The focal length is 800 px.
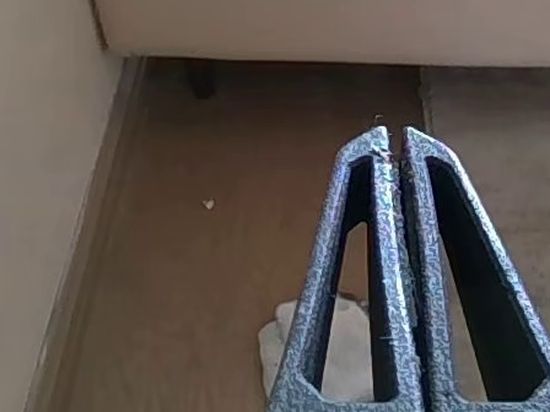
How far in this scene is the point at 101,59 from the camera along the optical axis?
972 millimetres

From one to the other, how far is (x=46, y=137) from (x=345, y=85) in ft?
1.637

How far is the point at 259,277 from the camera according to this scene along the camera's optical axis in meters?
0.943

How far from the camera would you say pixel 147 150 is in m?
1.078

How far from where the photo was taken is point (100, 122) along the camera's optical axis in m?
0.978

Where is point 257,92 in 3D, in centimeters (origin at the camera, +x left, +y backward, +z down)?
(2.5, -114.4, -16.0)

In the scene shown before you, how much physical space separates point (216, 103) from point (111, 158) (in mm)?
201

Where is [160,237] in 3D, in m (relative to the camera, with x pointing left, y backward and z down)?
(0.139, -0.986, 0.039)

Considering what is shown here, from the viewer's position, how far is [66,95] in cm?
84.1

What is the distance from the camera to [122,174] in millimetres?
1033

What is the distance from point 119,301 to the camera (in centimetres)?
92.7

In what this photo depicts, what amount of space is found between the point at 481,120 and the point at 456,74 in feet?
0.322

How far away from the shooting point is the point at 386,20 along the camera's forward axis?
0.914m

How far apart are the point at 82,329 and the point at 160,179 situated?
9.32 inches

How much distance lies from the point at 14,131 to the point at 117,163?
32.1cm

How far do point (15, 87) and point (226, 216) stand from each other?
366 millimetres

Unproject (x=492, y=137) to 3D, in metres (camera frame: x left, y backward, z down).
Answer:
(-0.295, -1.072, -0.091)

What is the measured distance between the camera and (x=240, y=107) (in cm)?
112.7
